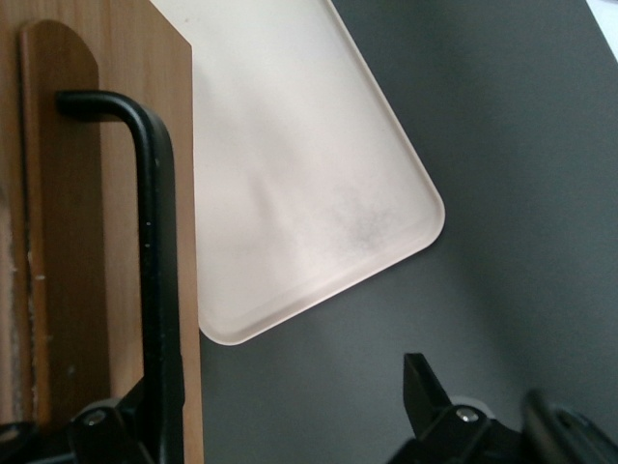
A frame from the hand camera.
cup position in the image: Not in the image.
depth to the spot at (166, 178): 11.0 centimeters.
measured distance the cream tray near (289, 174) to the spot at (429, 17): 19.4 centimeters.
